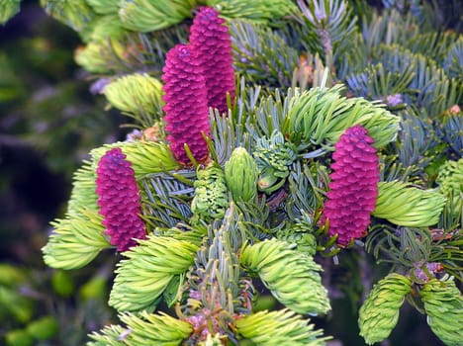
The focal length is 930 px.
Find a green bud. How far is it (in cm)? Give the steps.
Pixel: (135, 93)
Opposite edges: (104, 93), (161, 92)
Size in the image = sqrt((161 - 104)^2 + (93 - 92)^2) = 57 px
Physical size: about 2.8 cm
Depth = focal length * physical size / size in the image = 930 * 2.8 / 57 = 45.7 cm
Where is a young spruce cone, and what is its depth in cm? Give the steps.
Pixel: (185, 104)
Opposite edges: (180, 44), (189, 161)
Size in the image = sqrt((189 - 180)^2 + (161 - 44)^2) = 117 px
Physical size: about 4.9 cm
Depth = focal length * physical size / size in the image = 930 * 4.9 / 117 = 38.9 cm
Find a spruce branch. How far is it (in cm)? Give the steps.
Pixel: (335, 118)
Opposite edges: (288, 115), (398, 122)
Size in the image = sqrt((398 - 288)^2 + (122 - 115)^2) = 110 px
Physical size: about 4.4 cm
Depth = focal length * physical size / size in the image = 930 * 4.4 / 110 = 37.2 cm
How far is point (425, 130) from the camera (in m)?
0.431
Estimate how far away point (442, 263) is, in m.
0.393
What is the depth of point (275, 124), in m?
0.386
